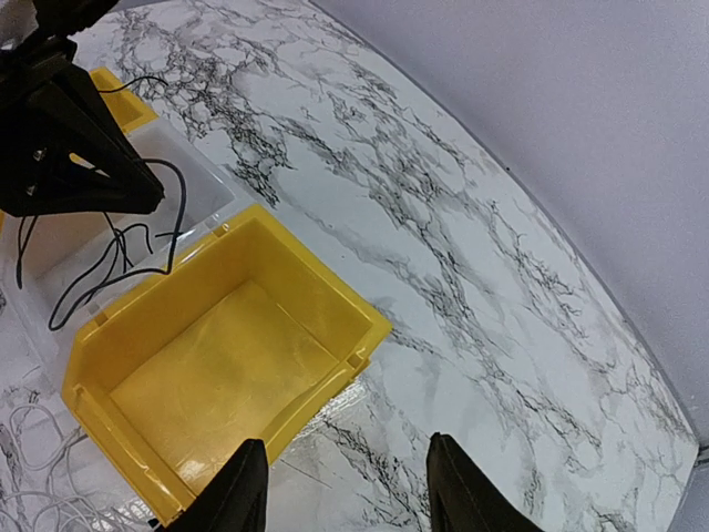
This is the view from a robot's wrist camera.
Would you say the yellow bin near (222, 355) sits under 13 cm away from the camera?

no

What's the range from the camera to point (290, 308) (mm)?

I'd say 281 mm.

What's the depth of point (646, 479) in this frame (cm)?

Point (646, 479) sits about 28.6 cm away.

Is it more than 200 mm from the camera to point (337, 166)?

yes

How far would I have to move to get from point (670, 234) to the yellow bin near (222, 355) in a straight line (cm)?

Close to 49.8 cm.

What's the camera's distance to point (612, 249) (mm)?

About 420 mm from the camera.

